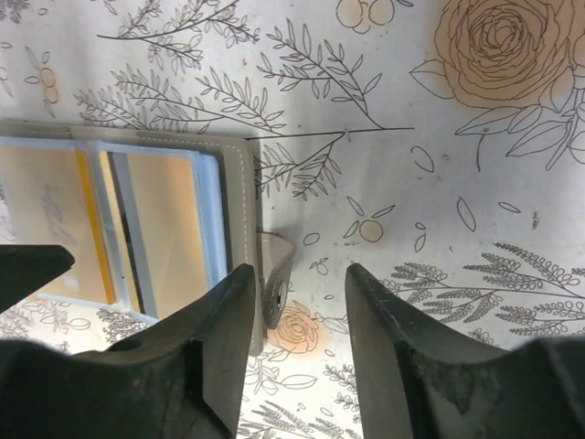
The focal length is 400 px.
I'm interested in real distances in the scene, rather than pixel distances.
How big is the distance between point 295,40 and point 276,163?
0.046 metres

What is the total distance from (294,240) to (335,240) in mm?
18

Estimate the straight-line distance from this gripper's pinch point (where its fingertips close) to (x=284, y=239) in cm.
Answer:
2.5

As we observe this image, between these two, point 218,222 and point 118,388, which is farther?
point 218,222

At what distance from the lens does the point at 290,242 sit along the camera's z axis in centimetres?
17.0

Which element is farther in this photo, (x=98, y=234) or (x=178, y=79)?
(x=98, y=234)

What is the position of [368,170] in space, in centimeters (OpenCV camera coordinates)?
(2.8, -1.8, 14.5)

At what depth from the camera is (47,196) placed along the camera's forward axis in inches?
8.01

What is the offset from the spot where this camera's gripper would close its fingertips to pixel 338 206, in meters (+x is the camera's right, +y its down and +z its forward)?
(0.015, -0.025, 0.006)

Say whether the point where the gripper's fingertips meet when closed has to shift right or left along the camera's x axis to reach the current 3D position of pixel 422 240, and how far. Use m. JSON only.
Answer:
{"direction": "right", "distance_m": 0.046}

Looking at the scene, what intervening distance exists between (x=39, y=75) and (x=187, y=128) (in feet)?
0.285

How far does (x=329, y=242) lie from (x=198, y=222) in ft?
0.179

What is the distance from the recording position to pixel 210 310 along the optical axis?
96mm

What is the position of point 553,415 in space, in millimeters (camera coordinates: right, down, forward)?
(20, 15, 30)

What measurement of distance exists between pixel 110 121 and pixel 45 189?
0.176 feet

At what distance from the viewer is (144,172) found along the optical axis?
169mm

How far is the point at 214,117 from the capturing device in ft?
0.536

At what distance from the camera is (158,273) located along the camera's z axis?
0.189 m

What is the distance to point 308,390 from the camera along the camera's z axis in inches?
7.67

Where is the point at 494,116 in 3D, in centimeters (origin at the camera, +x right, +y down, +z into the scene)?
(6.4, -3.3, 12.3)

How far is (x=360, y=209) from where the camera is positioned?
15.2cm

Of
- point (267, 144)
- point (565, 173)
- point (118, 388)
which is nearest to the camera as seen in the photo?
point (118, 388)

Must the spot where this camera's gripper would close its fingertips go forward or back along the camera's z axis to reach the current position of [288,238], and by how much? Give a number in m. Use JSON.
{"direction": "forward", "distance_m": 0.020}

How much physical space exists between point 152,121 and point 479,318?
0.159m

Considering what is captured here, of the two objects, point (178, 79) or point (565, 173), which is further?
point (178, 79)

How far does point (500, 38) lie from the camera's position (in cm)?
11.6

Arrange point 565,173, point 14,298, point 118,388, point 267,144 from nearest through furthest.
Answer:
point 118,388 < point 565,173 < point 267,144 < point 14,298
